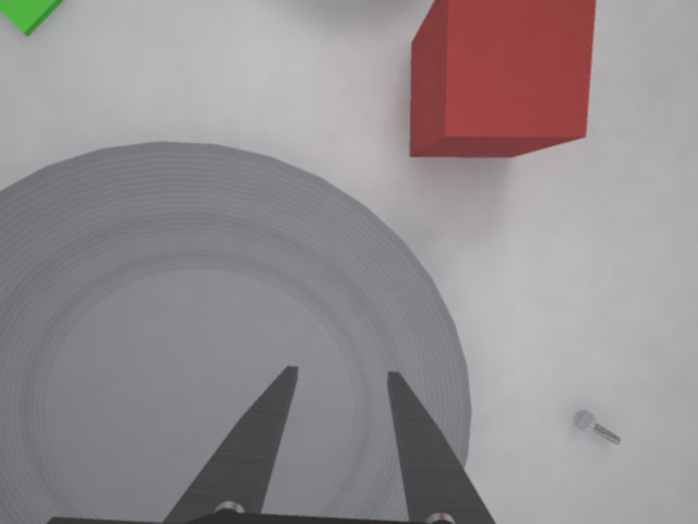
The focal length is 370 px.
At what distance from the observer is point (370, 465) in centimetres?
16.7

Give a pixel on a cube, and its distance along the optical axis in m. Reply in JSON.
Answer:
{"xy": [500, 76], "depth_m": 0.113}

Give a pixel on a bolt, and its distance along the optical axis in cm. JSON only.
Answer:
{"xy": [588, 424], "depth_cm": 17.2}

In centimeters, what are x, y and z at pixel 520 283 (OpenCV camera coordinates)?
(7.8, 1.0, 17.0)

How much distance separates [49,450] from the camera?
0.159 metres

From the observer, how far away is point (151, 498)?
0.543 feet

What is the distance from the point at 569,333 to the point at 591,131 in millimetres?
91

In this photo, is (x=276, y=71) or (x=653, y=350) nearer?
(x=276, y=71)

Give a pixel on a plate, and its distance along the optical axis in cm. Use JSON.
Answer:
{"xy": [197, 330], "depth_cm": 15.7}

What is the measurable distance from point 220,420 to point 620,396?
0.188 meters

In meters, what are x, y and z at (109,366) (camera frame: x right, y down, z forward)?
(-0.100, 0.043, 0.156)

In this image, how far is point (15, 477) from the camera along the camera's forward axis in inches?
6.08

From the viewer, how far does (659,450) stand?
0.188m

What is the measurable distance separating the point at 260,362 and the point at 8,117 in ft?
0.450

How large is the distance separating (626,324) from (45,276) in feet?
0.822

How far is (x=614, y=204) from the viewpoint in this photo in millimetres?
168

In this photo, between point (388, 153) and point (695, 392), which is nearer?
point (388, 153)

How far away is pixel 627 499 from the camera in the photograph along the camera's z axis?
19.0 centimetres

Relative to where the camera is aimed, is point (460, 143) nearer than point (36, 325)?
Yes

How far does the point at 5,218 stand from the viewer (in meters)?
0.133
